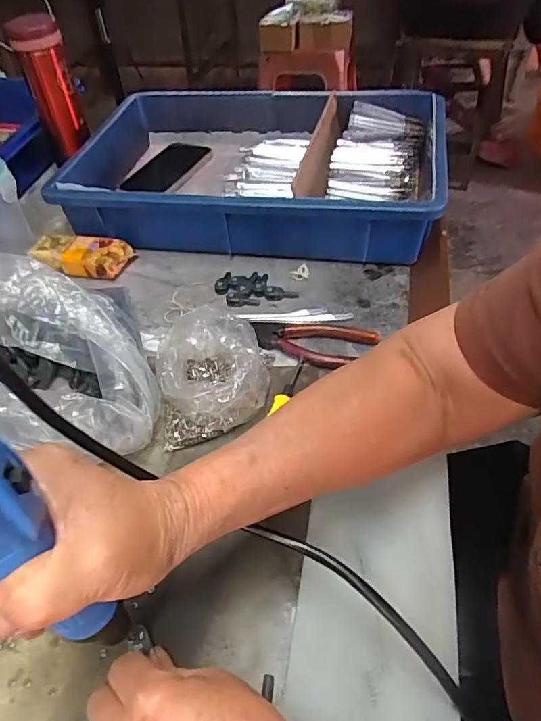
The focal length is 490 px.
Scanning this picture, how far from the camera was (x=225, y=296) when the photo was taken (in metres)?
0.516

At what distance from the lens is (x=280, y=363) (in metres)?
0.451

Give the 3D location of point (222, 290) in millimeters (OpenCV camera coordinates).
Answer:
(-52, -72, 520)

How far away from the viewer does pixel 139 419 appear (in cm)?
36.3

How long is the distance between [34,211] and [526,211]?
1.455 metres

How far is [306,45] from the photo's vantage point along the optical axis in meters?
1.386

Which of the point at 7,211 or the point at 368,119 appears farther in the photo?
the point at 368,119

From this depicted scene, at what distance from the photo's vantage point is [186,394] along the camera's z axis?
37.1 centimetres

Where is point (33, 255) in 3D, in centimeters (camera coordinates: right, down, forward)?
(-26.4, -11.6, 54.0)

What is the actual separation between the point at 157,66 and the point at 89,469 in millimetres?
2284

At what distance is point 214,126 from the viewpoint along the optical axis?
28.03 inches

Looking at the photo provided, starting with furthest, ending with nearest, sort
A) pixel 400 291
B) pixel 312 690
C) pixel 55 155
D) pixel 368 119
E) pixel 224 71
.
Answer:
pixel 224 71 → pixel 55 155 → pixel 368 119 → pixel 400 291 → pixel 312 690

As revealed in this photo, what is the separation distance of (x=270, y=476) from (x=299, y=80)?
1.516 metres

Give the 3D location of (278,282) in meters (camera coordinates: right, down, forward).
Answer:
(0.007, -0.081, 0.528)

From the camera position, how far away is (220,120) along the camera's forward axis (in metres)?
0.705

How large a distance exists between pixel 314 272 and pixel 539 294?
0.312 metres

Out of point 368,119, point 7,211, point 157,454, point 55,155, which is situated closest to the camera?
point 157,454

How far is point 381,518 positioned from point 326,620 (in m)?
0.080

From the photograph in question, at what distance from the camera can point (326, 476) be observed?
270mm

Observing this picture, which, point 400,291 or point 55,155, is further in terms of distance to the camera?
point 55,155

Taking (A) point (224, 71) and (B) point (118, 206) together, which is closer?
(B) point (118, 206)

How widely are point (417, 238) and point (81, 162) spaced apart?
40.7cm

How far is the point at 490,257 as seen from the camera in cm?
145.8
